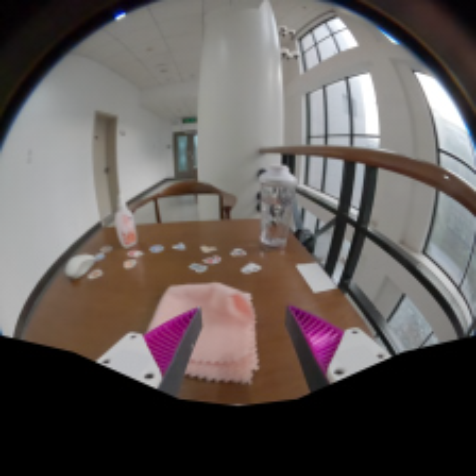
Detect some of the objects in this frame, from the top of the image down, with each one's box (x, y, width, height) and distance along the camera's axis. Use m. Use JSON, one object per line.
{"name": "clear plastic bottle", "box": [259, 166, 39, 83], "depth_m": 0.393}
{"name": "wooden chair", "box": [130, 181, 106, 42], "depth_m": 1.130}
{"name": "clear plastic bottle", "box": [115, 193, 23, 56], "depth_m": 0.428}
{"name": "white paper card", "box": [298, 264, 38, 29], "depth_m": 0.360}
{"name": "small sticker", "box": [240, 264, 21, 10], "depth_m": 0.395}
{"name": "small sticker", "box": [189, 264, 19, 10], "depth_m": 0.391}
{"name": "pink cloth", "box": [149, 283, 108, 99], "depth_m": 0.204}

